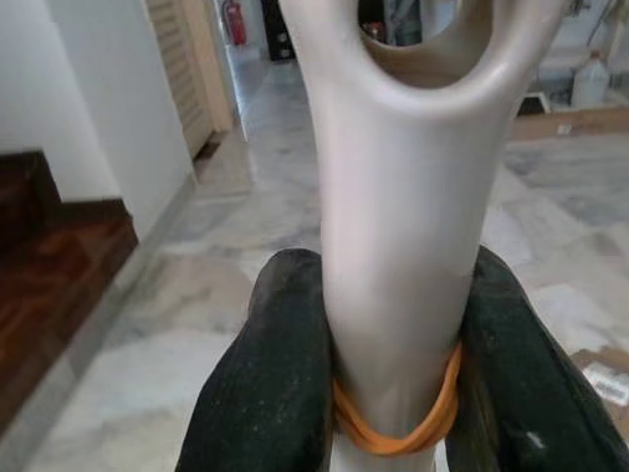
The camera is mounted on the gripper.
The broom handle @ (397, 215) nearer to the lens than the spot at pixel (59, 380)? Reply YES or NO.
YES.
distance from camera to the spot at pixel (337, 298) (mm)? Roughly is fine. Leave out the unit.
68
How much larger is the depth of the spot at pixel (30, 405) than that of the spot at pixel (413, 372) (mm)? Roughly is fine. Leave out the unit.
960
Estimate the distance between the camera and the spot at pixel (484, 302). (Unit: mm) Roughly is fine. Leave out the unit.
72
Say the depth of the spot at pixel (368, 335). (Unit: mm) Roughly is fine. Leave out the unit.
67
How far away does the spot at pixel (312, 317) sit from the point where this was shot (mm)? Roughly is fine. Leave out the unit.
70
how far is the broom handle @ (397, 215) from the spot at pixel (368, 335) in real life
(Unit: mm) Roughly is fine. Leave out the unit.
18
